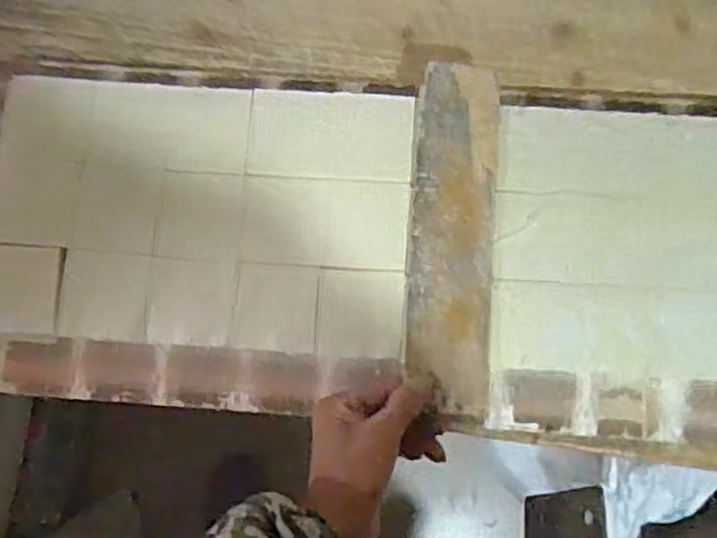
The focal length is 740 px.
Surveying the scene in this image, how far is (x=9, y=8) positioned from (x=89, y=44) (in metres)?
0.082

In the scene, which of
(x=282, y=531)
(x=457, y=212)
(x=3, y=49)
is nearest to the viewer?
(x=282, y=531)

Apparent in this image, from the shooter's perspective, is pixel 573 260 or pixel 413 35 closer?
pixel 573 260

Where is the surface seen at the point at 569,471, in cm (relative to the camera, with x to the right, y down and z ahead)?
(31.8, 30.5, 113.0)

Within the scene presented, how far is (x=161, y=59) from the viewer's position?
65.6cm

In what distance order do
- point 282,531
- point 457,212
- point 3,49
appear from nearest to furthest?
point 282,531 → point 457,212 → point 3,49

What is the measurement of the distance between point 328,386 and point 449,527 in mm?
769

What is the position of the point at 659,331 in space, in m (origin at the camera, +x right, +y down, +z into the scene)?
(0.241, 0.050, 0.601)

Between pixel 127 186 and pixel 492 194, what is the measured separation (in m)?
0.297

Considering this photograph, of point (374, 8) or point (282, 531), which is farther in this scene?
point (374, 8)

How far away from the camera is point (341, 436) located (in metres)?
0.537

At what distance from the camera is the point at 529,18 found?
0.676 meters

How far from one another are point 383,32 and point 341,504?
1.335 ft

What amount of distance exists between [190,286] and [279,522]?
8.23 inches

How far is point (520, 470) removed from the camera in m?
1.159

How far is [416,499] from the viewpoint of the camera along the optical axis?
1285 millimetres

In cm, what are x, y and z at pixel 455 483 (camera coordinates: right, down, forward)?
(16.6, 37.0, 128.7)

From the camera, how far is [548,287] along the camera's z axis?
59.3 cm

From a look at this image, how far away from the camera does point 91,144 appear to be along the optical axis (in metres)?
0.613

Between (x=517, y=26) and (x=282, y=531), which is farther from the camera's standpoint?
(x=517, y=26)

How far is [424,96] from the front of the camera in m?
0.600

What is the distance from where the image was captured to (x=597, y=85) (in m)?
0.656

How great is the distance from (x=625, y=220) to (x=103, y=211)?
42.1 centimetres
